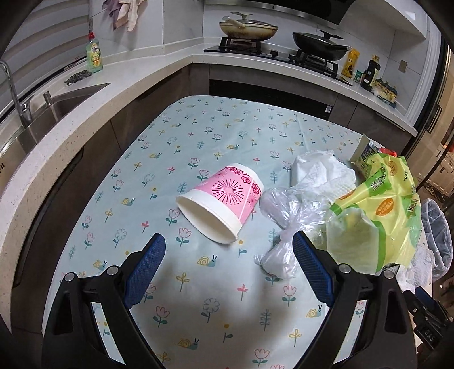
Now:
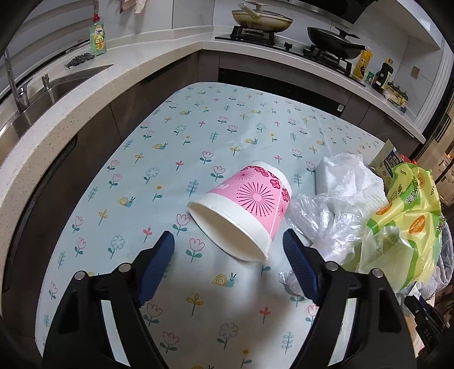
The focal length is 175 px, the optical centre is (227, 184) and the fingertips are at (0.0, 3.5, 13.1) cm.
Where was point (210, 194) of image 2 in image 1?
[193, 190]
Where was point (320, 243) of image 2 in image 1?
[288, 229]
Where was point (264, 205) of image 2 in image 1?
[234, 196]
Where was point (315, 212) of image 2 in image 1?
[285, 202]
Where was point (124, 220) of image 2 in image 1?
[127, 217]
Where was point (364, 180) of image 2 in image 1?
[333, 172]
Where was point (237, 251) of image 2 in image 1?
[217, 236]
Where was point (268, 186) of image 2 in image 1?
[239, 181]
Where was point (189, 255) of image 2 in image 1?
[178, 241]
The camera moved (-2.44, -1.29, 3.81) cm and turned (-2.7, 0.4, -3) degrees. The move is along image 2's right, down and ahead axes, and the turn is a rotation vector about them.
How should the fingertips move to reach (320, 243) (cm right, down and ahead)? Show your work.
Same point in image 1: (288, 229)
Lens distortion: too large to triangulate
Depth ≈ 13.7 cm
Right of the camera ≈ 8.5 cm
Down from the camera ≈ 5.4 cm
Offset = (right, down, depth) - fingertips = (8.5, 5.4, 13.7) - (0.0, 3.5, 13.1) = (8.5, 1.9, 0.6) cm
Would the fingertips close on that exact spot? no
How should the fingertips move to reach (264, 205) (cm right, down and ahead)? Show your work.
Same point in image 1: (234, 196)
Lens distortion: small
Without the rotation = (234, 196) rotated by (2.7, -0.4, 3) degrees = (232, 188)
Parallax in x = 232 - 264 = -32 px
Pixels from centre = 232 - 227 = 5 px
Depth = (focal length * move right - pixels from centre * move ahead) / parallax = (175 * (-2.44) - 5 * 3.81) / (-32) = (-427 - 19.05) / (-32) = -446.05 / (-32) = 13.9 cm
Right of the camera = (x - centre x) * depth / focal length = (264 - 227) * 13.9 / 175 = 2.9 cm
Down from the camera = (y - centre y) * depth / focal length = (205 - 184) * 13.9 / 175 = 1.7 cm
Offset = (right, down, depth) - fingertips = (2.9, 1.7, 13.9) - (0.0, 3.5, 13.1) = (2.9, -1.8, 0.8) cm
Would the fingertips close on that exact spot? maybe
